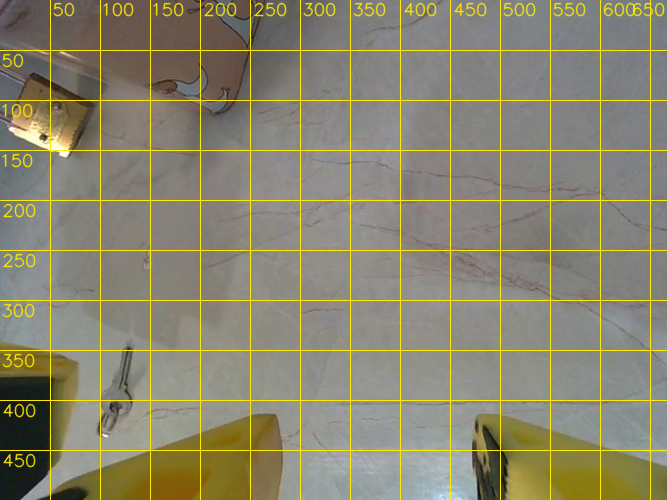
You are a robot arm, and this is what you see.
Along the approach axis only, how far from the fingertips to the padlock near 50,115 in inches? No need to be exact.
6 inches
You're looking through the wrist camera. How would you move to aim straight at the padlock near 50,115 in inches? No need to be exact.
6 inches to the left, 2 inches up
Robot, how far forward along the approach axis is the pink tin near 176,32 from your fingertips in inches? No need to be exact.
4 inches
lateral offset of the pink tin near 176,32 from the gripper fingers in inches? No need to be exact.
3 inches to the left
